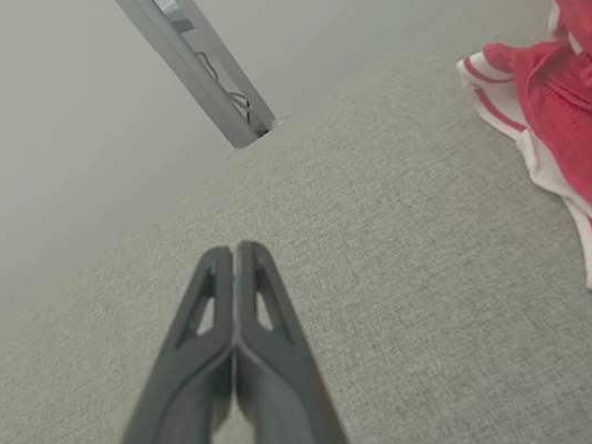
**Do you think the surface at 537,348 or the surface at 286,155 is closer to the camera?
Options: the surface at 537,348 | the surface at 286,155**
the surface at 537,348

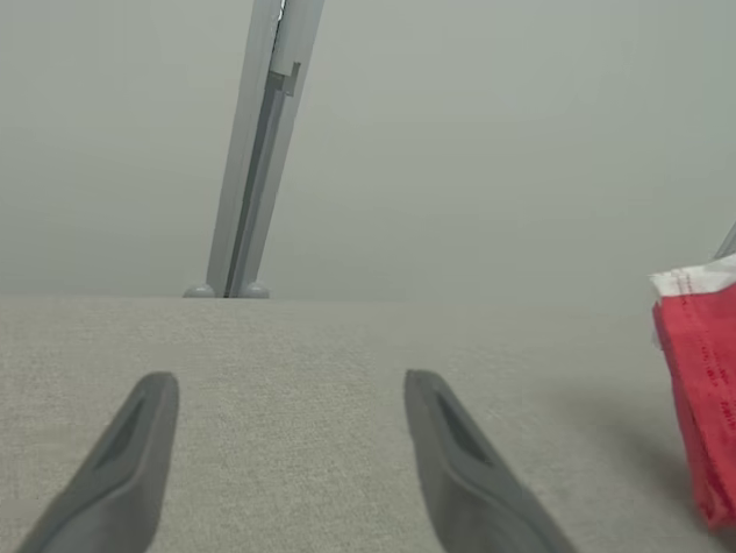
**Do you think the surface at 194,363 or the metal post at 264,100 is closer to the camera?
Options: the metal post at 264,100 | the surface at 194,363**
the surface at 194,363

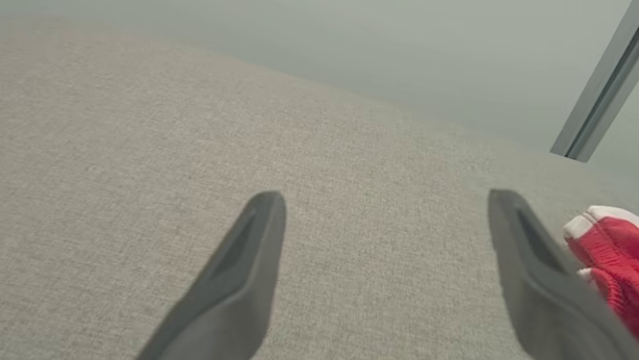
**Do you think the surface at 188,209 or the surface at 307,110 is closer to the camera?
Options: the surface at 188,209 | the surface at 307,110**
the surface at 188,209

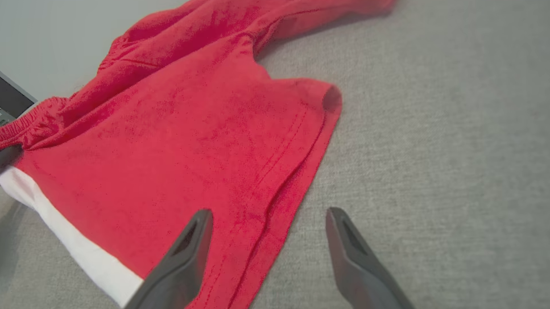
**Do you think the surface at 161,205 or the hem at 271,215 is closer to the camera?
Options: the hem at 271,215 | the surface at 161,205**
the hem at 271,215

